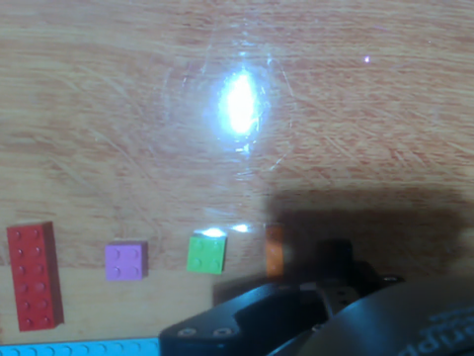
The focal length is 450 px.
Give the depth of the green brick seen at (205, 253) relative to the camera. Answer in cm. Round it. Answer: Close to 21 centimetres.
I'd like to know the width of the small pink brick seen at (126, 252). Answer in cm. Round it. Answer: I'd say 2 centimetres.
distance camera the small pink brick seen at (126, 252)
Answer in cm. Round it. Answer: 20 centimetres.
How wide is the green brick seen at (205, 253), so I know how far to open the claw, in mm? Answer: Maybe 16 millimetres.
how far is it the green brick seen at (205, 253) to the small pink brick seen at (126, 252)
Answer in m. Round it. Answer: About 0.04 metres.
